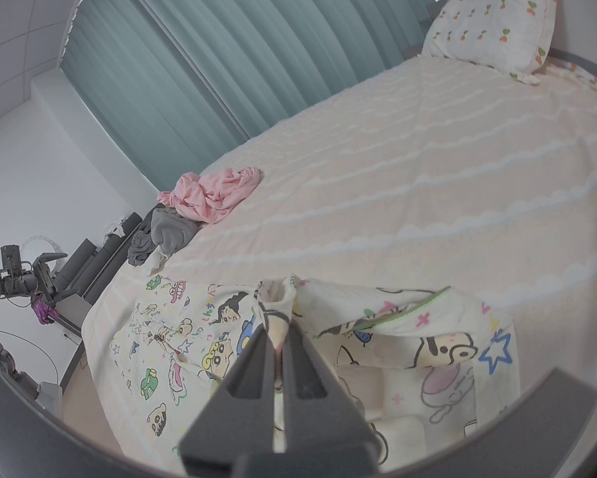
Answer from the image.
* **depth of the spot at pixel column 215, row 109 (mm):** 1333
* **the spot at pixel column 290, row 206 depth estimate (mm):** 349
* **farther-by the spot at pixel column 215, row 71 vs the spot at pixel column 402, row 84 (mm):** 614
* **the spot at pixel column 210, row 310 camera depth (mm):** 269
